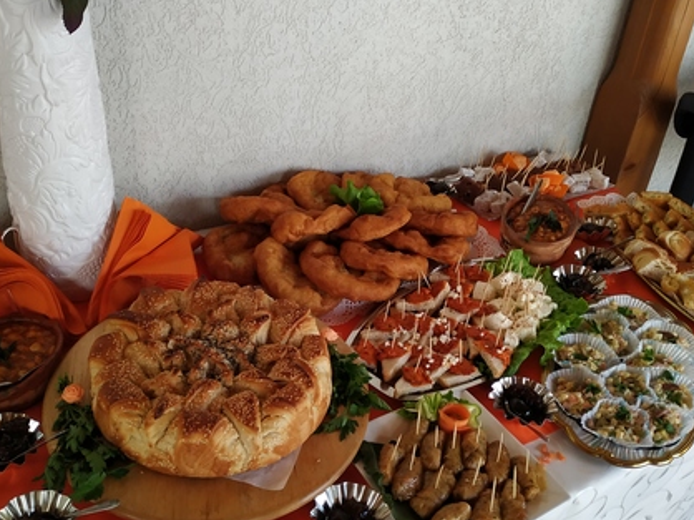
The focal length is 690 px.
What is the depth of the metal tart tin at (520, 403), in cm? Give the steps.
Opposite edges: (490, 387), (557, 412)
Physical size ≈ 8.8 cm
Apparent size = √((557 - 490)² + (412 - 387)²) = 72 px
Depth = focal length · physical size / apparent size = 690 · 8.8 / 72 = 84.3 cm
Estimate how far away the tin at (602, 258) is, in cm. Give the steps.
Opposite edges: (574, 259), (629, 262)
Physical size ≈ 9.6 cm
Apparent size = √((629 - 574)² + (262 - 259)²) = 55 px
Depth = focal length · physical size / apparent size = 690 · 9.6 / 55 = 120.4 cm
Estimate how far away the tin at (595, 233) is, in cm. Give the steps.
Opposite edges: (577, 232), (614, 232)
Physical size ≈ 7.0 cm
Apparent size = 614 - 577 = 37 px
Depth = focal length · physical size / apparent size = 690 · 7.0 / 37 = 130.5 cm
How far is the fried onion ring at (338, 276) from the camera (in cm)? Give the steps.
Opposite edges: (300, 252), (390, 298)
Physical size ≈ 16.1 cm
Apparent size = √((390 - 300)² + (298 - 252)²) = 101 px
Depth = focal length · physical size / apparent size = 690 · 16.1 / 101 = 110.0 cm
